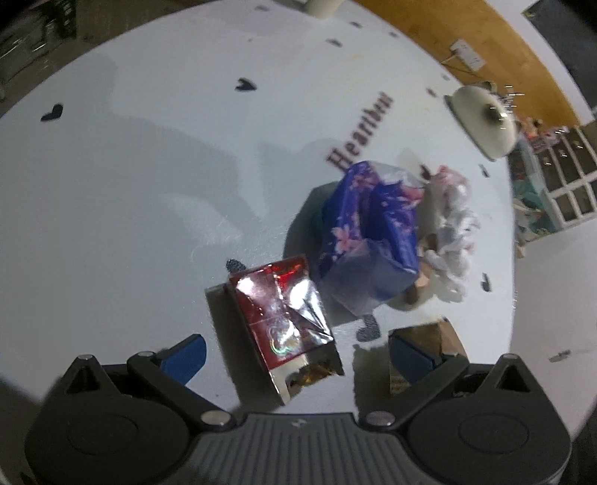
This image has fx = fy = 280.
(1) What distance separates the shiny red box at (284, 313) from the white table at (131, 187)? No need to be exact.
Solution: Around 0.15 m
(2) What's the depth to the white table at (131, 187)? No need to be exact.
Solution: Around 0.18 m
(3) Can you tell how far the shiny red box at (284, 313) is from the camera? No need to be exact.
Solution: Around 0.18 m
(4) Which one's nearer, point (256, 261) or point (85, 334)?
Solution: Point (85, 334)
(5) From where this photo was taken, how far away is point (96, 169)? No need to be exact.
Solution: Around 0.17 m
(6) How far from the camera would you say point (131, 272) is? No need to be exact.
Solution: Around 0.17 m
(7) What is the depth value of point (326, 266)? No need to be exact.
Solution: Around 0.19 m
